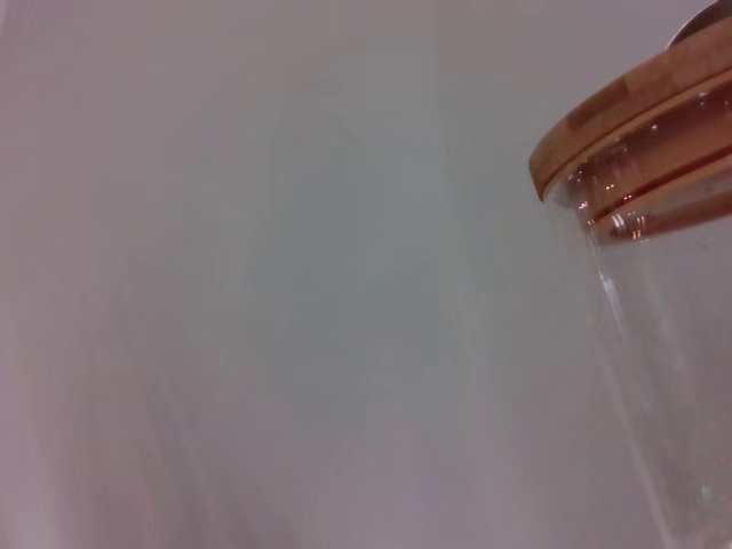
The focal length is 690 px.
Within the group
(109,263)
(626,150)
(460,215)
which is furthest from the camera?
(109,263)

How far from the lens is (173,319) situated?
1.742 ft

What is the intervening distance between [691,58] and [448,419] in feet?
0.89

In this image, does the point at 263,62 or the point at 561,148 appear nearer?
the point at 561,148

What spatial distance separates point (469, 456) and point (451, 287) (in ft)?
0.33

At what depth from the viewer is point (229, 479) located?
501 mm

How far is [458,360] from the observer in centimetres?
41.2

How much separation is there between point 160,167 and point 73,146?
97 mm

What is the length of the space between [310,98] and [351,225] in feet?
0.31

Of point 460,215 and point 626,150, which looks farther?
point 460,215

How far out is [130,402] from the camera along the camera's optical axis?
0.54 m

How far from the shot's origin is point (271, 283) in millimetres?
486

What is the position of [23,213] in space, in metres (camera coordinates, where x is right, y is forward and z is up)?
(-0.307, 0.612, 0.055)

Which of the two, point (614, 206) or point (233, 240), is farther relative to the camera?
point (233, 240)

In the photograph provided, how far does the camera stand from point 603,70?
14.41 inches

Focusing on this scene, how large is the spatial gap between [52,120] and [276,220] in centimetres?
25.1

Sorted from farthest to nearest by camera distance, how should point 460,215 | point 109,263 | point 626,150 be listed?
1. point 109,263
2. point 460,215
3. point 626,150

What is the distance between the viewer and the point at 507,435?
0.40 m

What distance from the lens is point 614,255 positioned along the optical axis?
1.060 ft

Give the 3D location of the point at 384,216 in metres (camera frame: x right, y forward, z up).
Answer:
(0.007, 0.442, 0.038)

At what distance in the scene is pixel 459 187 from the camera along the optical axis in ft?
1.35

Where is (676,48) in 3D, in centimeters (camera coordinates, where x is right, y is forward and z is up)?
(8.2, 19.0, 6.2)

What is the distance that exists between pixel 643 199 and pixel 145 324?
41.9 cm
